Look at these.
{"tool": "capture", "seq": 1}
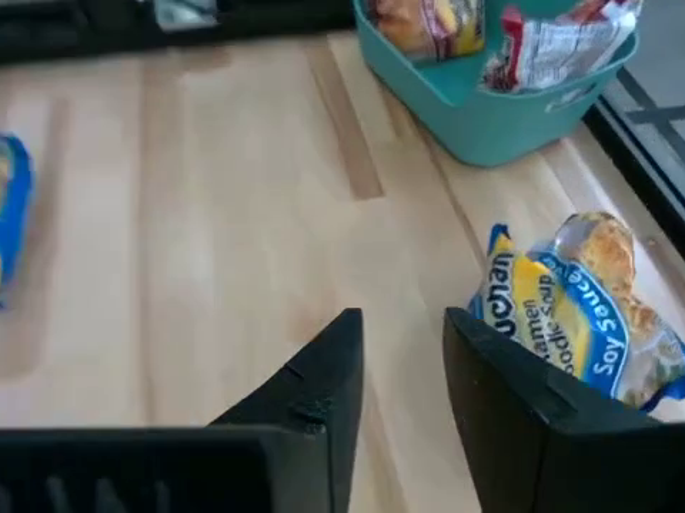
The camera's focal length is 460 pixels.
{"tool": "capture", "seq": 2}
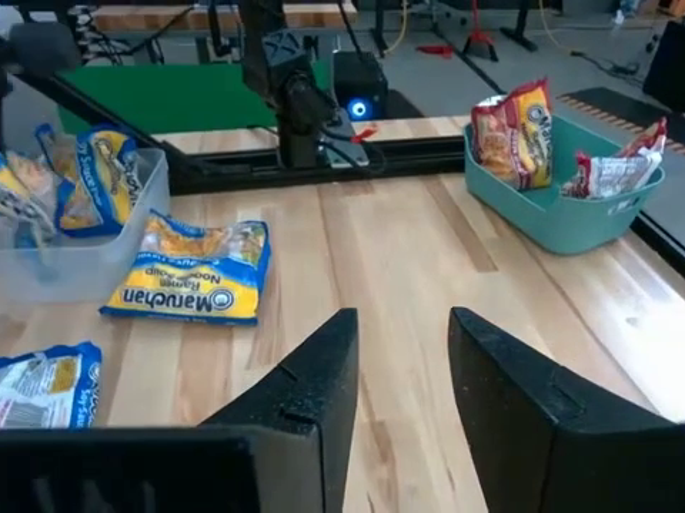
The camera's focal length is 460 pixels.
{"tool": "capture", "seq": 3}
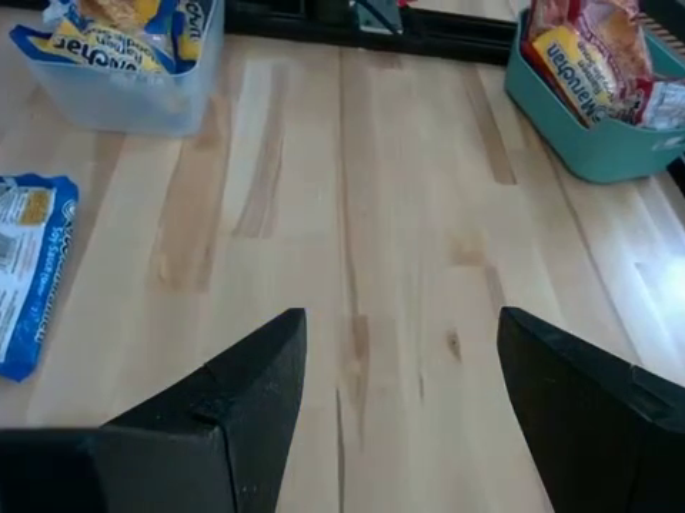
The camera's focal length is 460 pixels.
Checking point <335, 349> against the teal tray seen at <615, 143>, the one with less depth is point <335, 349>.
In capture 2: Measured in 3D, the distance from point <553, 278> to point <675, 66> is 334.0 centimetres.
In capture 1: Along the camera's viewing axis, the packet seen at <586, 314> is 21.4 centimetres out.
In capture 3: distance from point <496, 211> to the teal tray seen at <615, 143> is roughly 12.1 centimetres
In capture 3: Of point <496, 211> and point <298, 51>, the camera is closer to point <496, 211>.
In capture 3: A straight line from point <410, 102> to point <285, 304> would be 27.2 centimetres long.
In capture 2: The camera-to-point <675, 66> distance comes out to 286.2 centimetres.
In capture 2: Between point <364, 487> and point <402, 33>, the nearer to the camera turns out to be point <364, 487>.
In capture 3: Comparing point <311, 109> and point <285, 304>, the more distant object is point <311, 109>.
